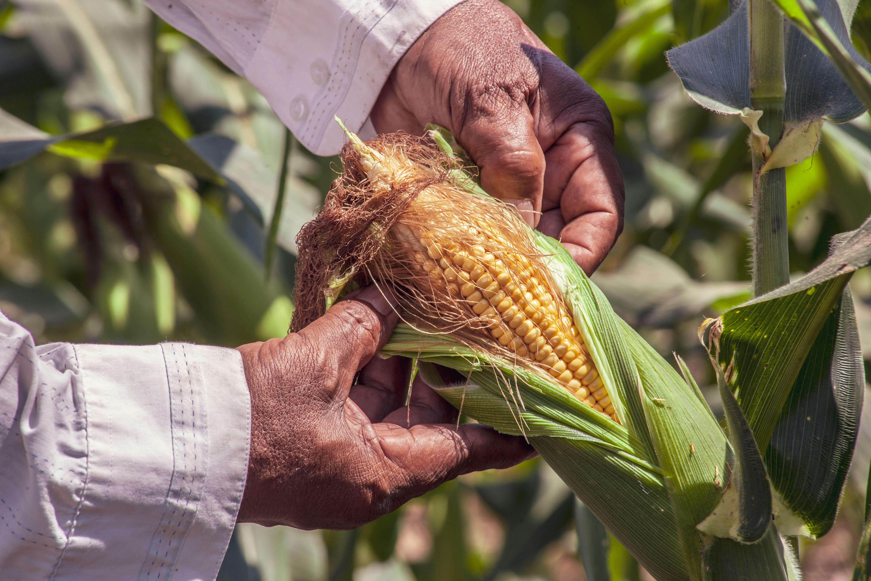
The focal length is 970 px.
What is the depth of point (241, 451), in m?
0.447
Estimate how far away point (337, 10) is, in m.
0.655
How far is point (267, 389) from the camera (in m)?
0.462
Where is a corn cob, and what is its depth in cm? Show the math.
Position in the image: (492, 284)
Opposite edges: (346, 130), (617, 420)
Apparent span = sqrt((617 - 346)**2 + (420 - 130)**2) = 397 px
Real span ~ 21.2 cm
Depth = focal length * real span / apparent span = 970 * 21.2 / 397 = 51.8 cm
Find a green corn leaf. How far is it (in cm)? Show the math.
Position in the image: (827, 426)
Opposite edges: (811, 534), (847, 287)
Apparent span = sqrt((847 - 811)**2 + (534 - 287)**2) = 250 px
Real span ~ 12.1 cm
Depth = focal length * real span / apparent span = 970 * 12.1 / 250 = 46.9 cm
